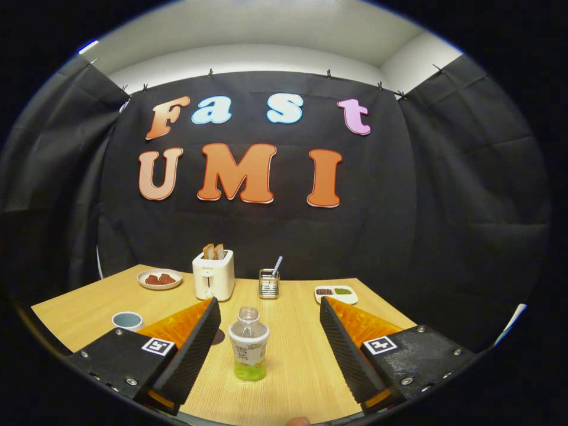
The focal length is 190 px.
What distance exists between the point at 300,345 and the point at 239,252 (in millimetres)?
581

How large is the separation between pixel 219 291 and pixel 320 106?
1091mm

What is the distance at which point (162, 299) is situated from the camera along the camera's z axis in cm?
50.6

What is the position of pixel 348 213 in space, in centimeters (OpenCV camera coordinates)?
(29.9, 0.3, 87.0)

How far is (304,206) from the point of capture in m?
0.860

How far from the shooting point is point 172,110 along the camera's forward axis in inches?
34.77

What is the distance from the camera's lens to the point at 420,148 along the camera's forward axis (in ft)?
2.777

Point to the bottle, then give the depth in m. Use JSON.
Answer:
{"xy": [248, 344], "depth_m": 0.199}

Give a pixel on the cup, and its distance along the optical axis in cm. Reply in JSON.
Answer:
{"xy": [127, 320], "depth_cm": 26.0}

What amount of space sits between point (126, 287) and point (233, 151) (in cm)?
86.2

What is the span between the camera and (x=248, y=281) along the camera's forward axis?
2.427ft

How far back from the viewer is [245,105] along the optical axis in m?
0.879

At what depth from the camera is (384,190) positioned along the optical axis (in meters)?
0.875

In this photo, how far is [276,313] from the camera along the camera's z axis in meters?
0.484

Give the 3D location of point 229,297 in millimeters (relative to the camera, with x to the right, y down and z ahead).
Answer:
(-183, 331, 588)

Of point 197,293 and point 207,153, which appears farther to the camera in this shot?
point 207,153

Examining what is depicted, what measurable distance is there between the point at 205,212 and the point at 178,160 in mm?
365

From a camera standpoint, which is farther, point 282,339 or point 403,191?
point 403,191

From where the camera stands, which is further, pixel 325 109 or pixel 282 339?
pixel 325 109
